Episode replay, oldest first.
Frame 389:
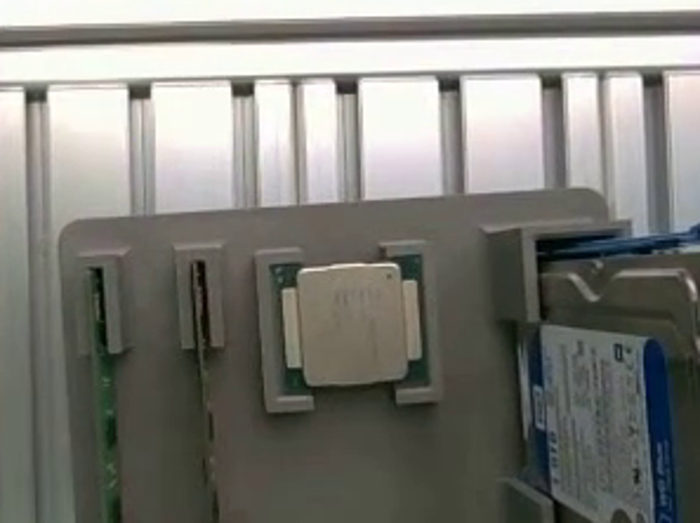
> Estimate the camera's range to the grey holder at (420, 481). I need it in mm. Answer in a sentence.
It's roughly 353 mm from the lens.
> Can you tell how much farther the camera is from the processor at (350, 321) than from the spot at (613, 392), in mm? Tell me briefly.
Around 63 mm, I think.
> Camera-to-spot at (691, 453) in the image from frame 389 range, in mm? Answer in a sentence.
The camera is 233 mm from the spot at (691, 453) in the image from frame 389.
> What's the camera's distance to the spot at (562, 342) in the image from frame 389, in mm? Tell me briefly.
Estimated at 309 mm.
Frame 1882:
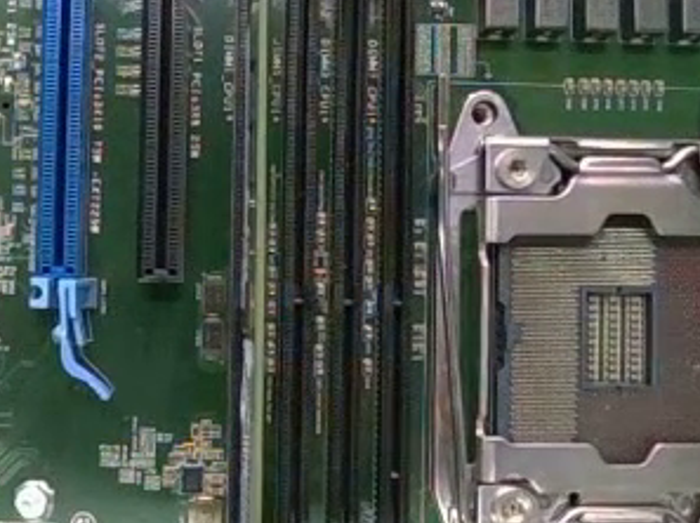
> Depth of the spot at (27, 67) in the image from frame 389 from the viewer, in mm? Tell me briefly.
343 mm, roughly.
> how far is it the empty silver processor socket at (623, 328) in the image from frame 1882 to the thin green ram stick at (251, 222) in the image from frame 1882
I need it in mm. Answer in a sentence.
I get 82 mm.
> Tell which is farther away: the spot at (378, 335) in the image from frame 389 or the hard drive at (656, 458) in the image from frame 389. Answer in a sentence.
The spot at (378, 335) in the image from frame 389 is farther.
